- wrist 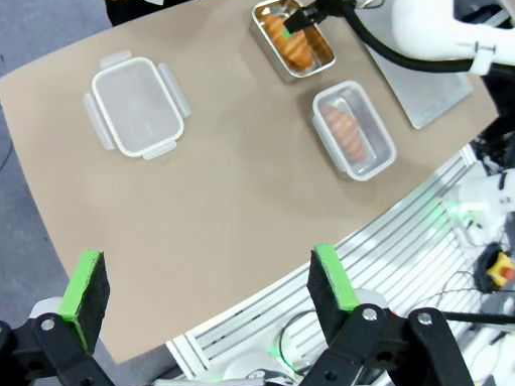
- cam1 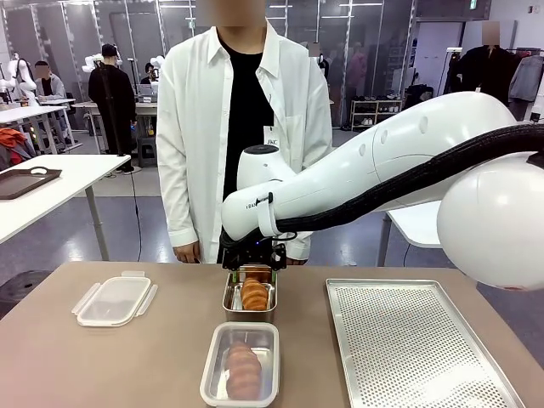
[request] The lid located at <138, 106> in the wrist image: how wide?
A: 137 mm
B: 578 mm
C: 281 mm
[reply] A
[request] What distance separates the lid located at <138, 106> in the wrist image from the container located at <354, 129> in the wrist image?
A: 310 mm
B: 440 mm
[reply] B
